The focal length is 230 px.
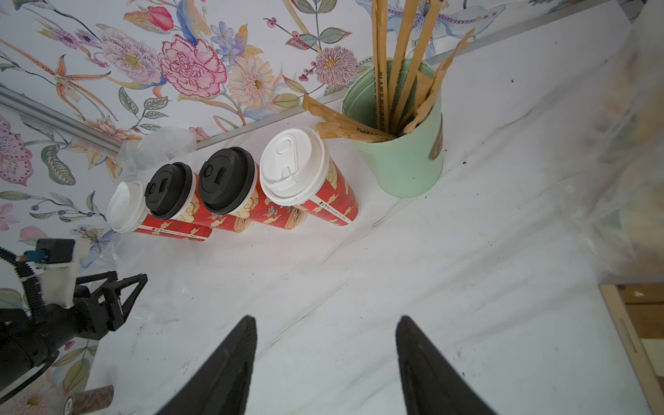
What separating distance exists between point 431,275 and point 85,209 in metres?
0.914

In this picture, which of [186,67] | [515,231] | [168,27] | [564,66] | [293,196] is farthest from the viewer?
[186,67]

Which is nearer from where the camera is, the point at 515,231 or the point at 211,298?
the point at 515,231

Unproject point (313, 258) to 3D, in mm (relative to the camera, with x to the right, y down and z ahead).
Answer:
(-19, 96, 405)

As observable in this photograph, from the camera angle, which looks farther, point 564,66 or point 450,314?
point 564,66

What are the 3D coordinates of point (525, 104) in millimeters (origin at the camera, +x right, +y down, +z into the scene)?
(288, -125, 330)

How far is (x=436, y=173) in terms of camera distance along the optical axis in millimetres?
330

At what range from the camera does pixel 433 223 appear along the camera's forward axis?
13.21 inches

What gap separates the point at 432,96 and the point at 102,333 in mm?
513

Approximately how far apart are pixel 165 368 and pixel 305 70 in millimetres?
647

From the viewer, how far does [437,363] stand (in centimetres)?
6.8

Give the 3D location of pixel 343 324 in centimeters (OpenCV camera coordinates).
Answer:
(2.9, 17.5, 34.7)

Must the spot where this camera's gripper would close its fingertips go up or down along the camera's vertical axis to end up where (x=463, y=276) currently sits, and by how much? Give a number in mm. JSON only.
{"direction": "down", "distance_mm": 42}

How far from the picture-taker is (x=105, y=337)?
23.47 inches

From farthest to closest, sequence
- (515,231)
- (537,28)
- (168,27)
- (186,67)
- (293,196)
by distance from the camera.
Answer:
(186,67) > (168,27) > (537,28) > (515,231) > (293,196)

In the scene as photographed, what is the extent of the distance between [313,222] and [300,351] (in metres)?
0.194

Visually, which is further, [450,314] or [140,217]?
[140,217]

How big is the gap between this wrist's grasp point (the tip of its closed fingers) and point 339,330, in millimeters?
286

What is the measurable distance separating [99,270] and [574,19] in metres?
1.169

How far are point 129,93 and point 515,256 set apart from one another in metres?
0.823

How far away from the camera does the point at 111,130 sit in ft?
2.266

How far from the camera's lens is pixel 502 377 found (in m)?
0.256

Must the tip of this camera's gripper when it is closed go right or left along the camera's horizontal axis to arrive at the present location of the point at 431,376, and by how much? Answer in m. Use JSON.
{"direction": "right", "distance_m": 0.030}

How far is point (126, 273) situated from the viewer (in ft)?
2.119

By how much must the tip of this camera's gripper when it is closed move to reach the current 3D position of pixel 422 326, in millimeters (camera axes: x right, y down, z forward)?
(127, 105, 208)

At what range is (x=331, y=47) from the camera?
45.4 cm

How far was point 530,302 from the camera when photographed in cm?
26.4
